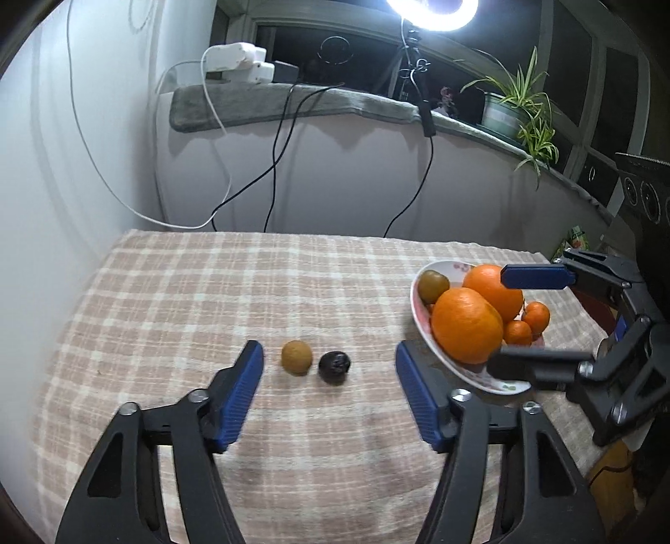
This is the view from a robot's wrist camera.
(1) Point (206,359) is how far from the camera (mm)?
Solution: Point (206,359) sits about 189 mm away.
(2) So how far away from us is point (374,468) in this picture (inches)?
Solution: It's about 5.6 in away.
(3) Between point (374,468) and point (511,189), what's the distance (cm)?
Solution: The distance is about 65.4 cm.
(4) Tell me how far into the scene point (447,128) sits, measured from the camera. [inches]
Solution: Roughly 15.3 in from the viewpoint.
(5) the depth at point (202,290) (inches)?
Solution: 9.6 in or so.
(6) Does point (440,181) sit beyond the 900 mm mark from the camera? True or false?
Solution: false
